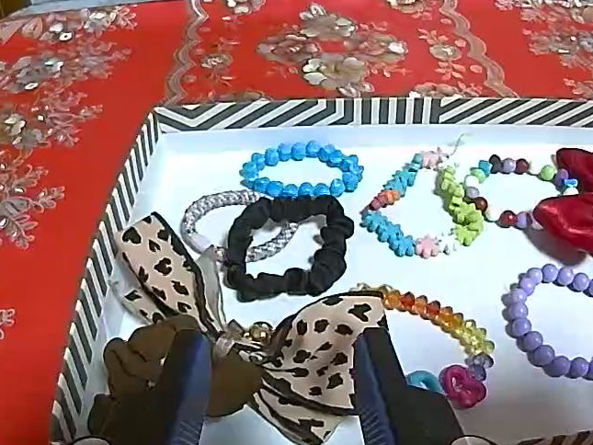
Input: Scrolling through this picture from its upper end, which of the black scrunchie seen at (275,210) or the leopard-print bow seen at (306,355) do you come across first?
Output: the black scrunchie
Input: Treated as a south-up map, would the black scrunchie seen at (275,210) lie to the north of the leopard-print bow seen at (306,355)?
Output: no
